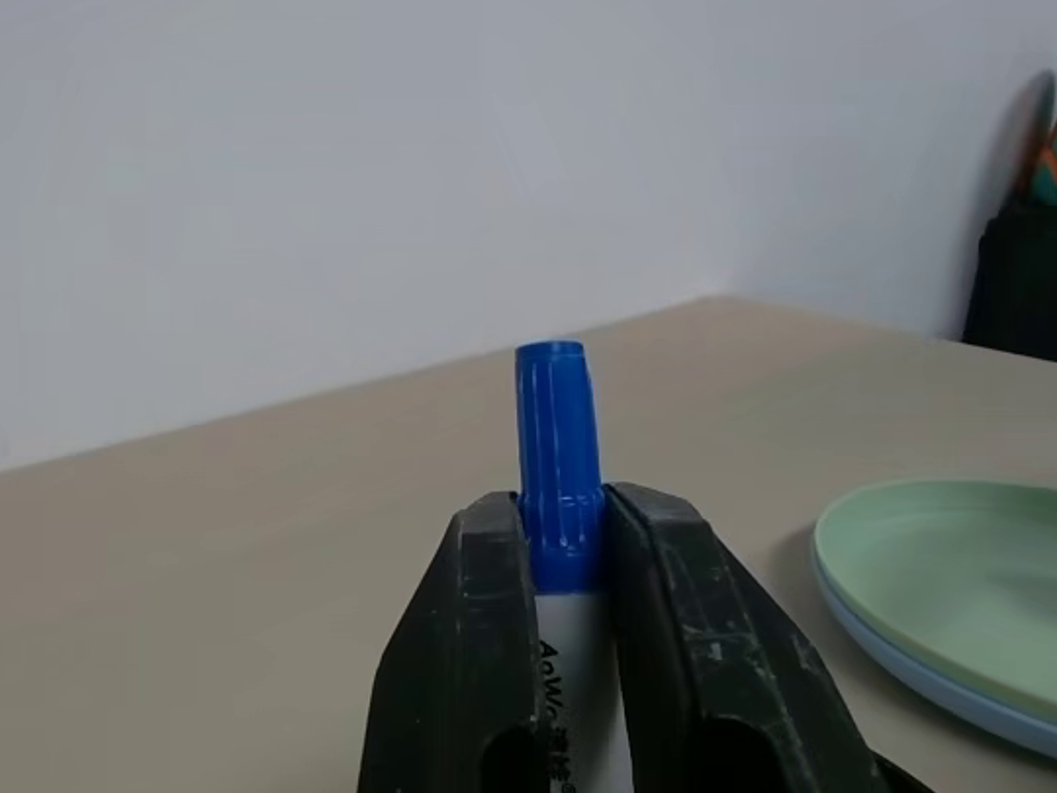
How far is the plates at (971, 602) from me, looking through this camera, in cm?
33.7 cm.
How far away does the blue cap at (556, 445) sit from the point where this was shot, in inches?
3.8 in.
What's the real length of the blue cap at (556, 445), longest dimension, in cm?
3.2 cm.
